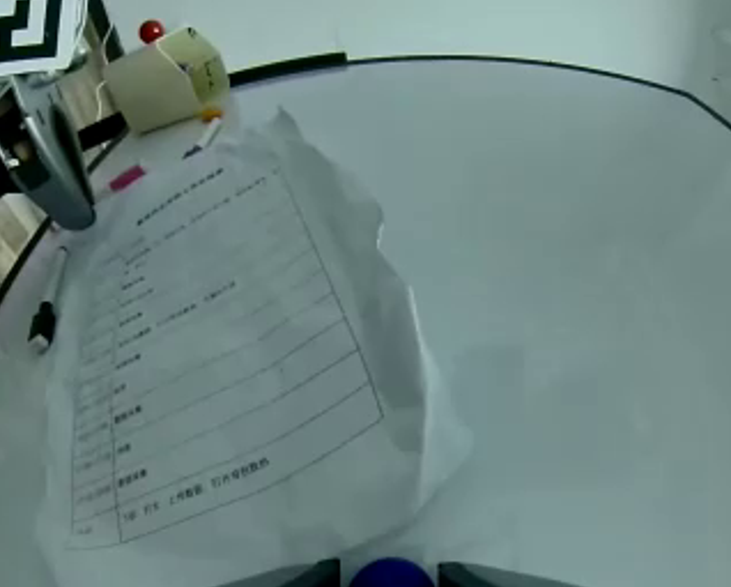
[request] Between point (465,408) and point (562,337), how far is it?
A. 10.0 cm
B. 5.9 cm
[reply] B
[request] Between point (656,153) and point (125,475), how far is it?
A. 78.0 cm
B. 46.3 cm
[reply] B
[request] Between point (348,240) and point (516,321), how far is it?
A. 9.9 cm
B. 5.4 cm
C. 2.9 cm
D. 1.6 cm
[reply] A
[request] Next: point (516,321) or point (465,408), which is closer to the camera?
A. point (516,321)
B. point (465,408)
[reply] B
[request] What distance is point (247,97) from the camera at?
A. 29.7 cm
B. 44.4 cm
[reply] B
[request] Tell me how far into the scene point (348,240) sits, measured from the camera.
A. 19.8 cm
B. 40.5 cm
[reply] A
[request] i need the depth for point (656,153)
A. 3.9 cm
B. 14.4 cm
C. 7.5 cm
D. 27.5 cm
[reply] D
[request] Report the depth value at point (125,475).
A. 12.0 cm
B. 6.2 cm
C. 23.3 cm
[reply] A
